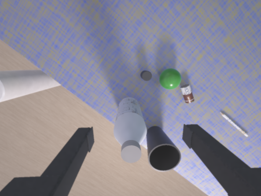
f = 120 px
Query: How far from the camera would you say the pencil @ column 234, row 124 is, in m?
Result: 0.388 metres
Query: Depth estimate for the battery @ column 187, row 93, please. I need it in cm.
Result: 33.9 centimetres
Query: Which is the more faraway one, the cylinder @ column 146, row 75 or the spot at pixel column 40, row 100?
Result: the spot at pixel column 40, row 100
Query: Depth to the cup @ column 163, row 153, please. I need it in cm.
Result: 34.7 centimetres
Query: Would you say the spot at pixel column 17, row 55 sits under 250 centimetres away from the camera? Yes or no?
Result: yes
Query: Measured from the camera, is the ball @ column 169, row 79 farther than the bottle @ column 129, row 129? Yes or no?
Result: yes
